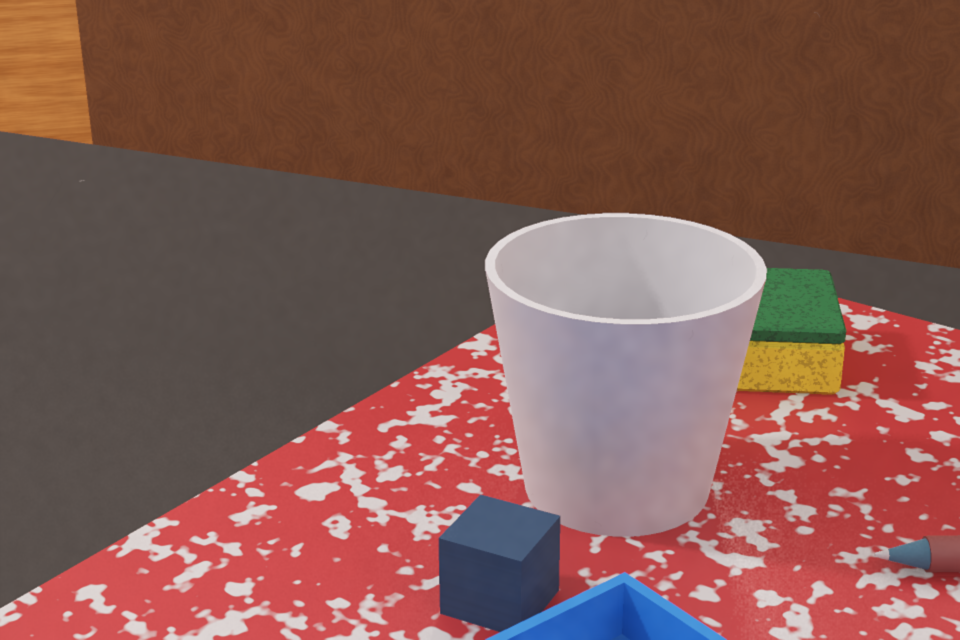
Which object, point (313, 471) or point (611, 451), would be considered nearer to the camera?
point (611, 451)

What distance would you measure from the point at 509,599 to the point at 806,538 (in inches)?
4.24

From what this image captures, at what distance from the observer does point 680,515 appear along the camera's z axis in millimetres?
488

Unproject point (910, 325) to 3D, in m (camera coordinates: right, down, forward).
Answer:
(0.176, 0.002, 0.625)

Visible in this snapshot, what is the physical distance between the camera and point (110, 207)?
75.4 centimetres

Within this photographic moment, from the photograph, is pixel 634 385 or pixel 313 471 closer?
pixel 634 385

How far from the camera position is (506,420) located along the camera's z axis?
0.555m

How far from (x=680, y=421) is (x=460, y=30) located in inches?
22.17

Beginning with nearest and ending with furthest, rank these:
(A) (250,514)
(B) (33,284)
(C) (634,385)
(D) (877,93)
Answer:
(C) (634,385), (A) (250,514), (B) (33,284), (D) (877,93)

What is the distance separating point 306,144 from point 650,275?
578mm

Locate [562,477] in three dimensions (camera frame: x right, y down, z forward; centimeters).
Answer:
(2.6, 4.9, 48.0)

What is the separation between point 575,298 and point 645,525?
8.4cm

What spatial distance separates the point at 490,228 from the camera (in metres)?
0.725

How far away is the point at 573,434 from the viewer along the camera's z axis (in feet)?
1.533

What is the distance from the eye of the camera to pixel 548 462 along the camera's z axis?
1.578 ft

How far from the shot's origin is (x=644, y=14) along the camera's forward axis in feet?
3.038

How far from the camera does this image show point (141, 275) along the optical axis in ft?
2.222
